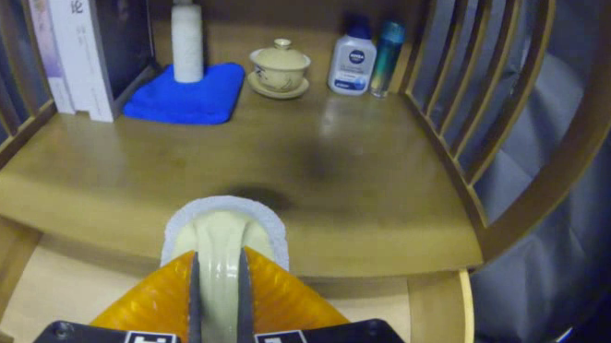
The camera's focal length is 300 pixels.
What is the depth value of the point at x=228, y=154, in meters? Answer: 0.304
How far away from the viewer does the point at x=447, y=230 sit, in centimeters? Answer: 27.4
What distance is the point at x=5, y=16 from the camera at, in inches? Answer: 5.7
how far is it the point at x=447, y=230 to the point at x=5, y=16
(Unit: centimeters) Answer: 54.2
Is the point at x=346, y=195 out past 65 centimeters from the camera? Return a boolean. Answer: False
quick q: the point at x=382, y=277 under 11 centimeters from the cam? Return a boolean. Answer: False
